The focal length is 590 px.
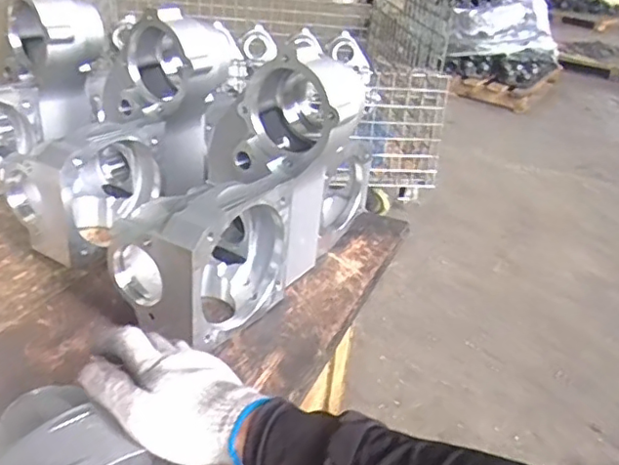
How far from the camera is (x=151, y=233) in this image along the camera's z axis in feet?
2.15

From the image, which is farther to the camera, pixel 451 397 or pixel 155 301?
pixel 451 397

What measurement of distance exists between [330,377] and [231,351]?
493mm

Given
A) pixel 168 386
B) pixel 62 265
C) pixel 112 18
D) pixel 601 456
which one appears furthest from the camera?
pixel 112 18

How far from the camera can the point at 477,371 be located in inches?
58.17

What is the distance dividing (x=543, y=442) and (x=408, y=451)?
1.12m

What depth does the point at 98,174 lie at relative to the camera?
98.4 cm

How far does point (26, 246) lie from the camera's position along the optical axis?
89.7cm

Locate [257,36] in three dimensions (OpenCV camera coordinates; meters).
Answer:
(-0.230, -0.862, 2.597)

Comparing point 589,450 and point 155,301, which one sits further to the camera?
point 589,450

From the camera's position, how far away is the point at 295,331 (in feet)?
2.55

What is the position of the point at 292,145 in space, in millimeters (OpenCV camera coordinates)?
(-24, -124, 838)

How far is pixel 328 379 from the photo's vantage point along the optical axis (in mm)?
1187

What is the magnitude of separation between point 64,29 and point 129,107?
0.601 feet

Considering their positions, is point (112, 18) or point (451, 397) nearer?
point (451, 397)

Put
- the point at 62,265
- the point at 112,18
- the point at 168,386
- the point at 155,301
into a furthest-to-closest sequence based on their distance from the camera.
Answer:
the point at 112,18, the point at 62,265, the point at 155,301, the point at 168,386

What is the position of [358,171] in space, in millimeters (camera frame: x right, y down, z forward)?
(82, -101, 978)

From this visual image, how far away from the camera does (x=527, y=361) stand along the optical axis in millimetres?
1520

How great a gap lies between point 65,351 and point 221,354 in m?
0.18

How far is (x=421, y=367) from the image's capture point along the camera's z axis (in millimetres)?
1480

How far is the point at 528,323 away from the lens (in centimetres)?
164.8

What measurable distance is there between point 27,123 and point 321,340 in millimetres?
644

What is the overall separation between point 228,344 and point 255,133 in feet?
0.90
